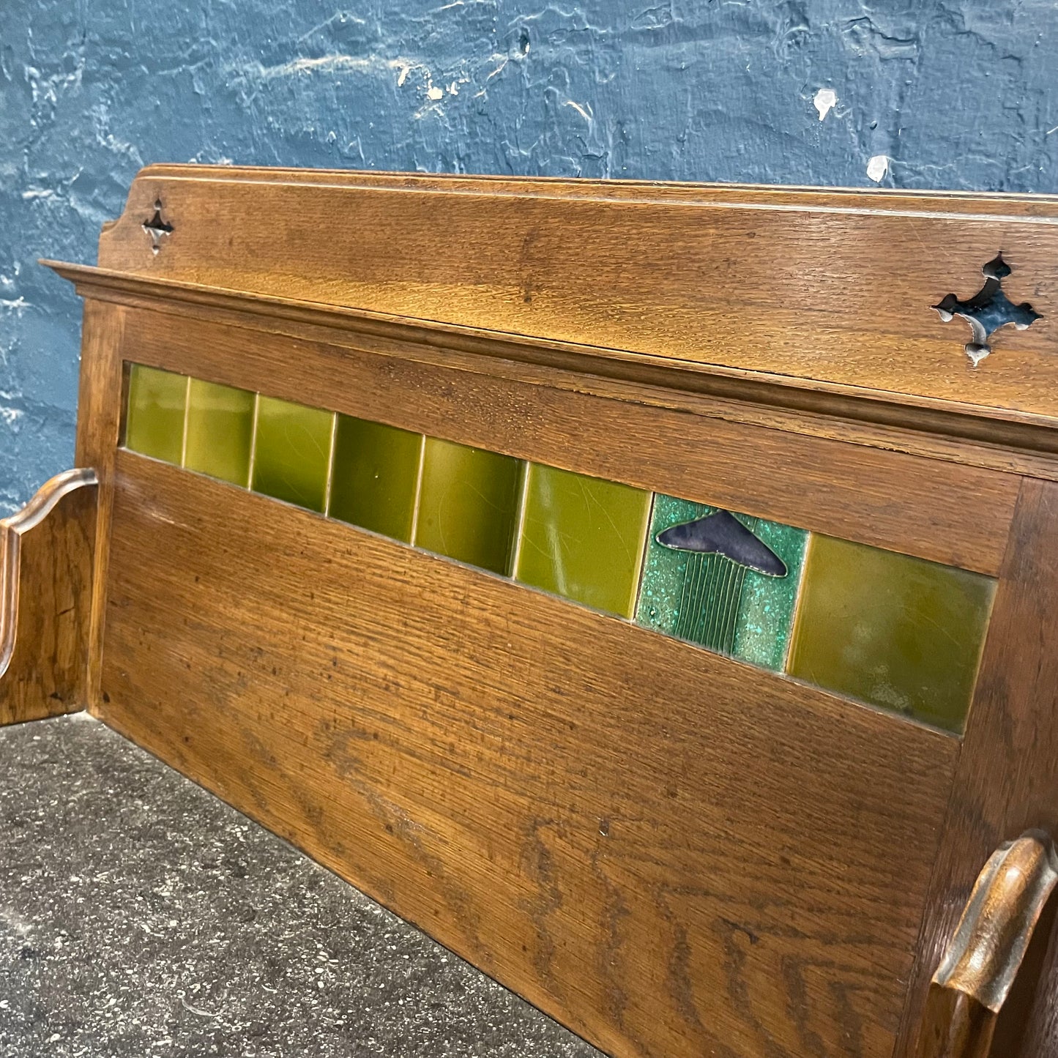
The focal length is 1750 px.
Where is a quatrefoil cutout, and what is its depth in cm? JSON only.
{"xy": [987, 310], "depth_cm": 113.7}
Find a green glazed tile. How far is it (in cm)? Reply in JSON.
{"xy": [889, 630], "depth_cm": 111.7}
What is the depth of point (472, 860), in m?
1.364
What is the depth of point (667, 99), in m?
1.539
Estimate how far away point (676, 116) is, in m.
1.536
